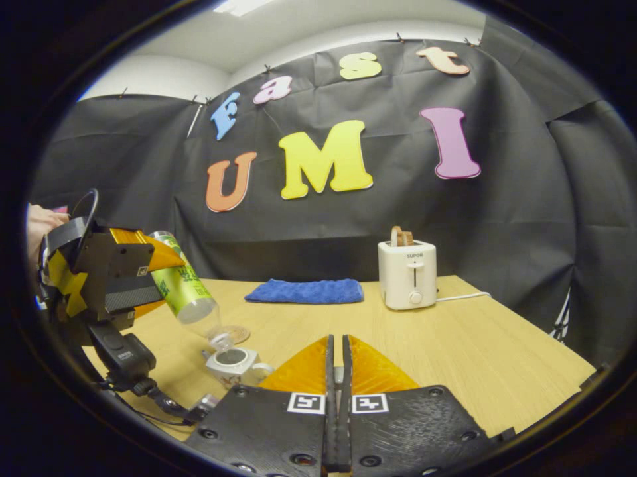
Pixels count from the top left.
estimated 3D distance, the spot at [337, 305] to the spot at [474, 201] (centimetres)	53
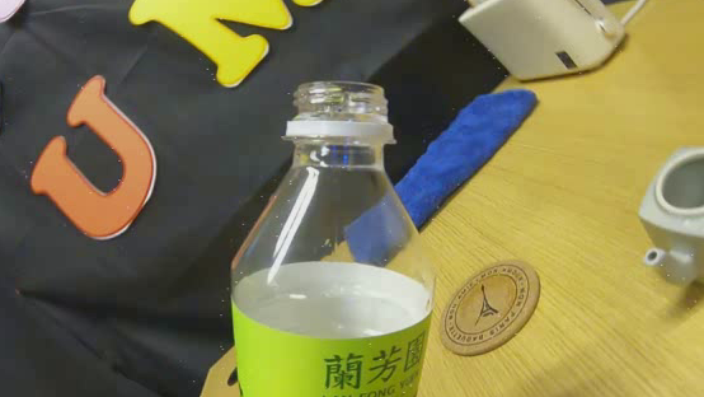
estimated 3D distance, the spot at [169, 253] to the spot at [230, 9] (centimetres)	48
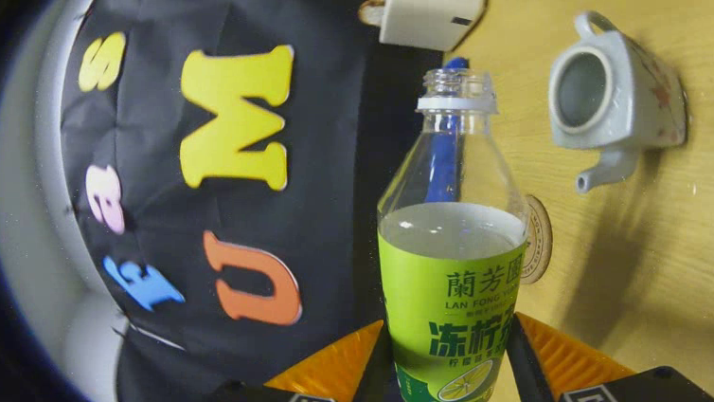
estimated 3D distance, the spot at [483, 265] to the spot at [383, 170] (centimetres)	51
